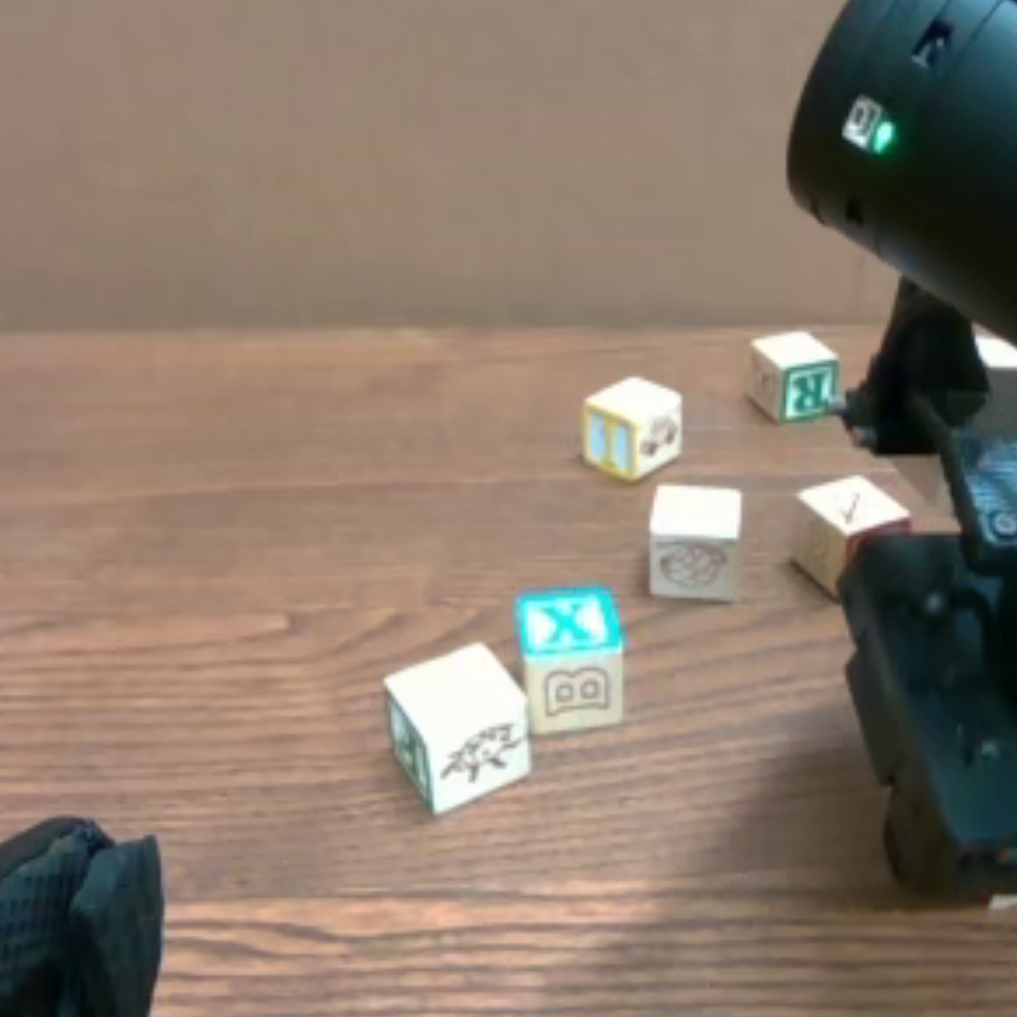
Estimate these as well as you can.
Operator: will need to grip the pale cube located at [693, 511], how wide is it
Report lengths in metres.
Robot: 0.030 metres
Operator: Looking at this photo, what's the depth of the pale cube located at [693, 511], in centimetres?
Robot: 40.1 centimetres
